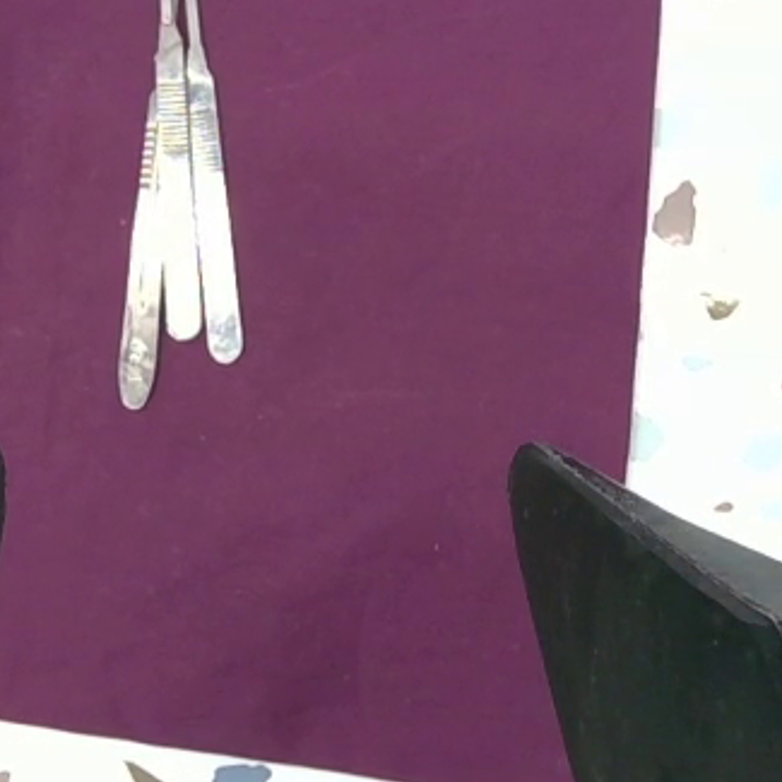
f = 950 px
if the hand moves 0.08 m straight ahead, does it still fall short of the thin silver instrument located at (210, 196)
yes
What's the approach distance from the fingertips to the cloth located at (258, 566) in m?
about 0.055 m
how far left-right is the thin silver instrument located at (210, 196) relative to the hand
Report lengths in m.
left by 0.016 m
